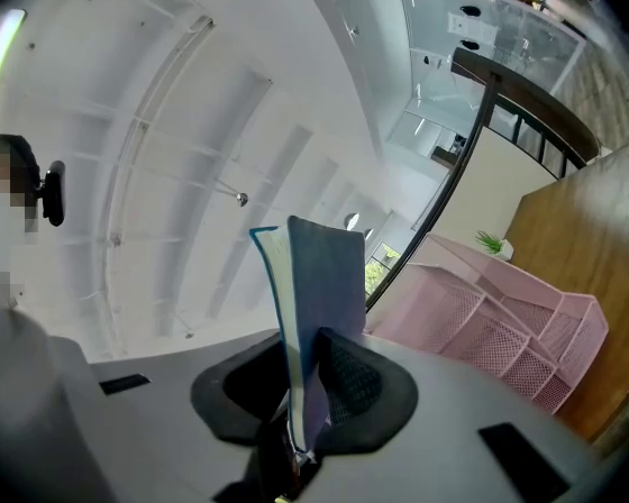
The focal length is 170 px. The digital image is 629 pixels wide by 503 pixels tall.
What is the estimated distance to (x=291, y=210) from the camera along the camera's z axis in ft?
13.634

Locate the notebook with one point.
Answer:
(327, 285)

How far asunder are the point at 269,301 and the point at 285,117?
5.658m

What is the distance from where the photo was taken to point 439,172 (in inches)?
93.24

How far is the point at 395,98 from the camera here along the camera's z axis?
8.298 feet

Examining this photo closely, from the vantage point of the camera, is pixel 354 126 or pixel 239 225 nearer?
pixel 354 126

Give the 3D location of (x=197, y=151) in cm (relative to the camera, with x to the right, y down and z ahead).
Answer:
(-158.3, -135.1, 178.1)

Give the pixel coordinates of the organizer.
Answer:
(490, 319)

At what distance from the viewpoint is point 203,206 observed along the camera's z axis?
89.29 inches

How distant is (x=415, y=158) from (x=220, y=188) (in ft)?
10.999

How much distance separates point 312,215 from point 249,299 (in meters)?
3.312

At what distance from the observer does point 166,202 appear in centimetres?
186.7

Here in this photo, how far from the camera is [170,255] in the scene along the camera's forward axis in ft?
7.751

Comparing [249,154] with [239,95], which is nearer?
[239,95]

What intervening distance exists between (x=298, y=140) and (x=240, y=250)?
2755mm

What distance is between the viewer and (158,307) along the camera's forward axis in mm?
2619

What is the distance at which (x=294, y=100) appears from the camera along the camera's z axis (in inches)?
80.56

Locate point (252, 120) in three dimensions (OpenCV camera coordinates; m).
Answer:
(-0.884, -1.870, 1.950)

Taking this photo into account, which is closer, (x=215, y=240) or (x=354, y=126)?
(x=354, y=126)
